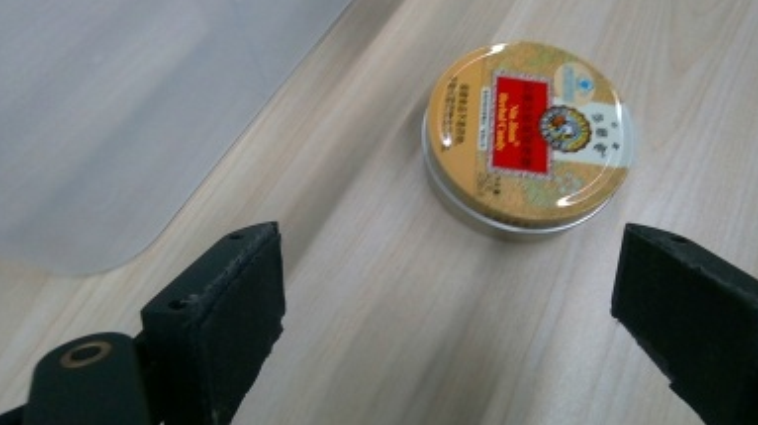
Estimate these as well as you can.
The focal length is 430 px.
Question: Could you tell me the width of the round gold candy tin?
A: 0.7 inches B: 0.4 inches C: 2.7 inches D: 1.4 inches
Answer: C

Question: How much distance separates the camera from the round gold candy tin?
A: 9.6 inches B: 5.6 inches C: 3.2 inches
Answer: B

